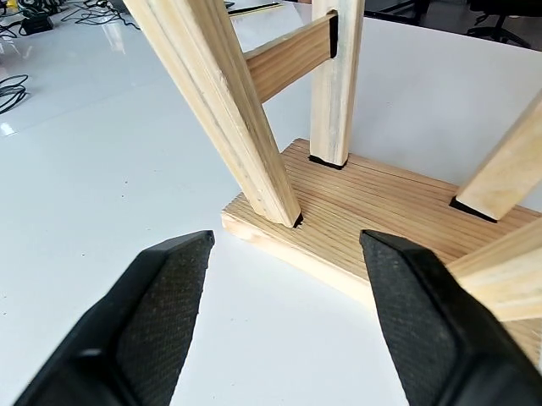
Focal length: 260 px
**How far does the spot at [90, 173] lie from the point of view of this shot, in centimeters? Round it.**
30 centimeters.

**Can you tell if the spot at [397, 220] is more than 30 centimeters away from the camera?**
No.

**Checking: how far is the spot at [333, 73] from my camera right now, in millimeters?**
204 millimeters.

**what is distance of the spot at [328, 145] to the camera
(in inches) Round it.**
10 inches.

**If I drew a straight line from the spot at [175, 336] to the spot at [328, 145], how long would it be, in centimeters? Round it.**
22 centimeters.

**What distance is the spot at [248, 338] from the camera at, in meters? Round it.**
0.18 meters.

